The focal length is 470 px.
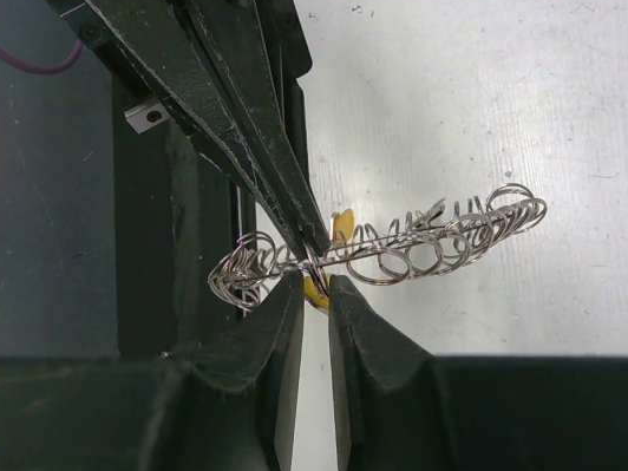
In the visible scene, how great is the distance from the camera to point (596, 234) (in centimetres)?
34.5

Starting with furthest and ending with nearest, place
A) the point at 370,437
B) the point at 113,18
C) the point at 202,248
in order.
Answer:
the point at 202,248 > the point at 113,18 > the point at 370,437

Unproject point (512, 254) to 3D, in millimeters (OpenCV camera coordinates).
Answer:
(157, 15, 363)

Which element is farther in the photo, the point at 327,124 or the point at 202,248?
the point at 202,248

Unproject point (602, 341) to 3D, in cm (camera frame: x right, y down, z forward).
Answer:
(21.5, 7.9, 34.0)

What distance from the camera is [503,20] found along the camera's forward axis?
37.3 cm

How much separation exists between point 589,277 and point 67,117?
0.533 metres

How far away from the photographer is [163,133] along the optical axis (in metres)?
0.469

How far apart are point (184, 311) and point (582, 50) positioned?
0.411 m

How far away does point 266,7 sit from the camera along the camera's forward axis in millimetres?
161

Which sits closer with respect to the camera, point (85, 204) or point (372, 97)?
point (372, 97)

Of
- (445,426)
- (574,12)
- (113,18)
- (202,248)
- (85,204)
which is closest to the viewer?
(445,426)

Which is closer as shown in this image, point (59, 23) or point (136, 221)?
point (136, 221)

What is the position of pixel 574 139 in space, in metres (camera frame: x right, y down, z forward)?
(0.202, -0.074, 0.353)

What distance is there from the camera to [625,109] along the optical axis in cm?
34.2

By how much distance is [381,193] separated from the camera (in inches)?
15.68

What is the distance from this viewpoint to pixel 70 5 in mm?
139

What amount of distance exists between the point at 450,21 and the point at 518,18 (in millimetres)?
54

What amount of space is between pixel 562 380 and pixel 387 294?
365 mm

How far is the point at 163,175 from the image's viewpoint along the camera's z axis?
1.533ft

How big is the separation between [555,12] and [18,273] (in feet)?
1.939

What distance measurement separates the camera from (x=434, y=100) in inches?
15.27

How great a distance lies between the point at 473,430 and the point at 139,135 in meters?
0.501
